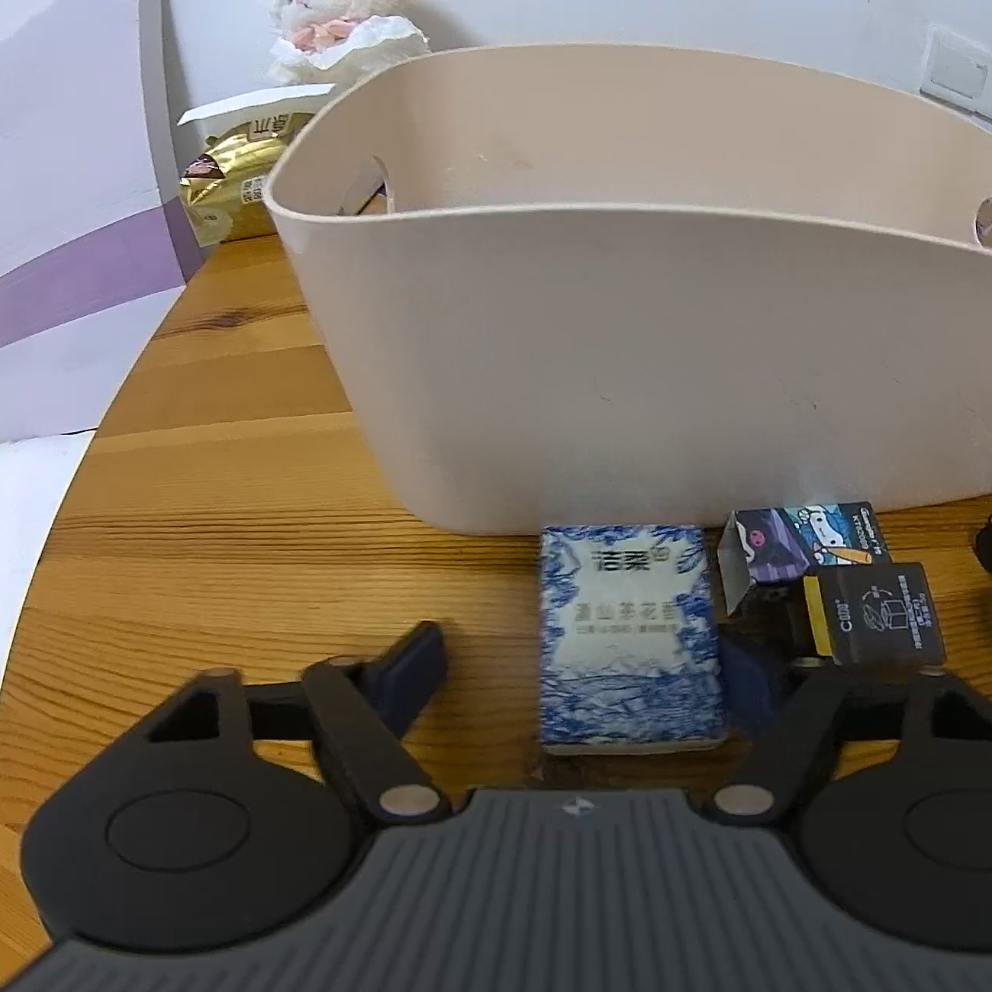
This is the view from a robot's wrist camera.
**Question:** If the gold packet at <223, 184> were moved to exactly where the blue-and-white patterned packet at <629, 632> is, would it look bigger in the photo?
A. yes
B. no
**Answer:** A

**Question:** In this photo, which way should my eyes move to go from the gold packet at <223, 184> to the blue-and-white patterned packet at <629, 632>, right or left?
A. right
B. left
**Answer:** A

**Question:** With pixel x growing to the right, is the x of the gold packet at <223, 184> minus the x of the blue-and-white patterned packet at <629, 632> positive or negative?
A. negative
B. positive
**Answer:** A

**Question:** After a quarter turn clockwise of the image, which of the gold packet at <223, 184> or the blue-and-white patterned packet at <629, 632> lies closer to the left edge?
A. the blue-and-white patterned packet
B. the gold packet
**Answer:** A

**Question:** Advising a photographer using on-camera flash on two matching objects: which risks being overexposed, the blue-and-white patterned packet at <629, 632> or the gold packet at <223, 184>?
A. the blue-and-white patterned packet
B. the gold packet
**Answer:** A

